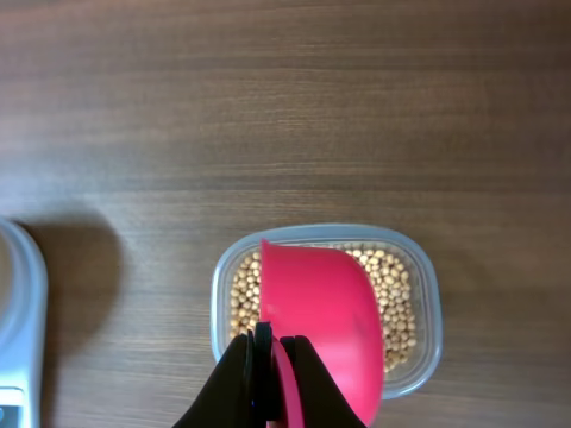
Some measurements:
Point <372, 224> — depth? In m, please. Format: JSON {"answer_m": 0.354}
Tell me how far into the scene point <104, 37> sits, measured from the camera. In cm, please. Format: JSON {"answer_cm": 42.1}
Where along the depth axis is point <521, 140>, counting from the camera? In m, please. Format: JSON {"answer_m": 0.355}
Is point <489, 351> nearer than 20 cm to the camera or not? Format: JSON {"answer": false}
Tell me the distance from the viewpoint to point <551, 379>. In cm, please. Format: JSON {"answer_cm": 31.6}
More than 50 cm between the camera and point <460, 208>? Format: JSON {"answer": false}
